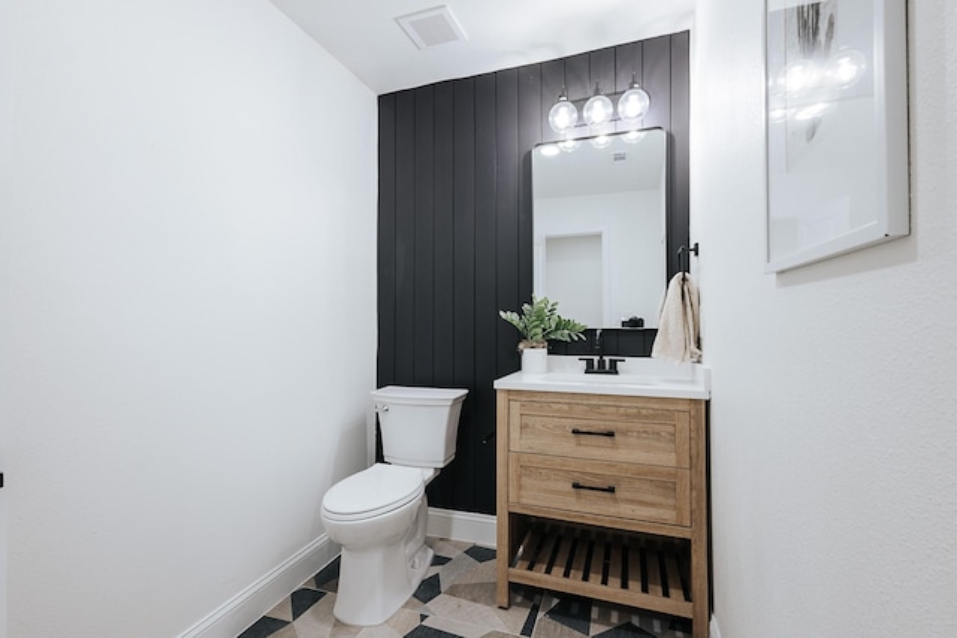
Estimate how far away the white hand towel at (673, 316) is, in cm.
190.1
